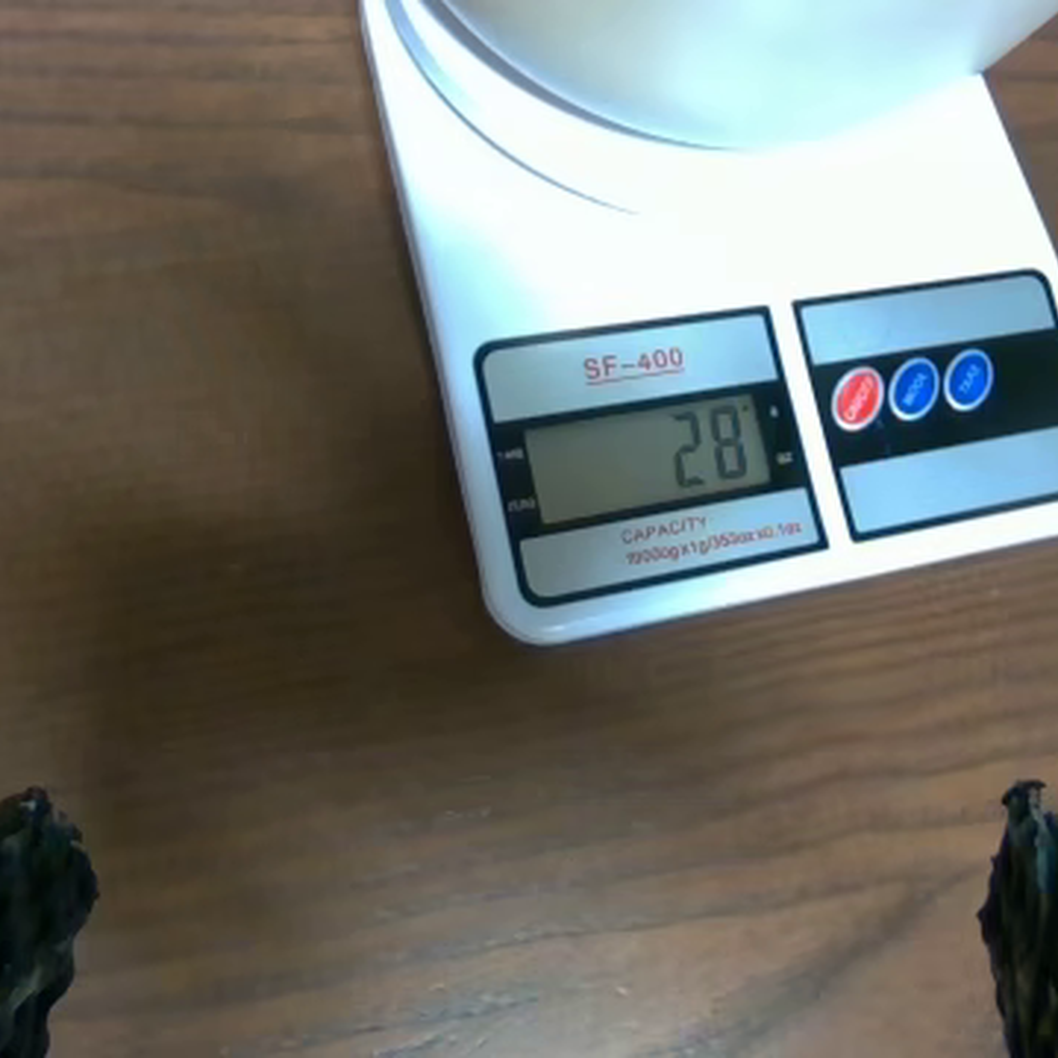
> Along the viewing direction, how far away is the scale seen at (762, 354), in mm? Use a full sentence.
The distance between the lens and the scale seen at (762, 354) is 210mm.
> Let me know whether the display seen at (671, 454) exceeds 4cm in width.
nope
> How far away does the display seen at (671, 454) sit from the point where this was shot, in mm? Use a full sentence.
The display seen at (671, 454) appears at a camera distance of 202mm.
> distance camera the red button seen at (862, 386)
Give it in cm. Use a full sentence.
The camera is separated from the red button seen at (862, 386) by 21.3cm.
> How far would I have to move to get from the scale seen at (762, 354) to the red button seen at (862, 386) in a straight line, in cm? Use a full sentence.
distance from the scale seen at (762, 354) to the red button seen at (862, 386) is roughly 2.4cm
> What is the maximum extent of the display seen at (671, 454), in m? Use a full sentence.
Tip to tip, the display seen at (671, 454) measures about 0.051m.
